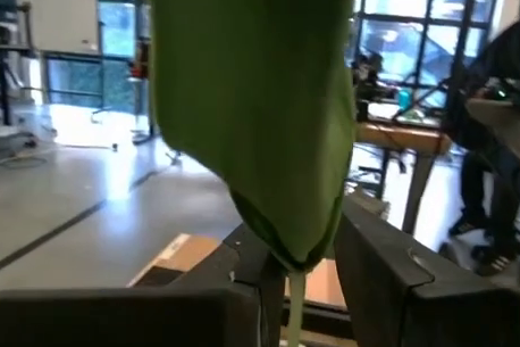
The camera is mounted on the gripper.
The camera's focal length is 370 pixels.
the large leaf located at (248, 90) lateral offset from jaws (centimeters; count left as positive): 1.4
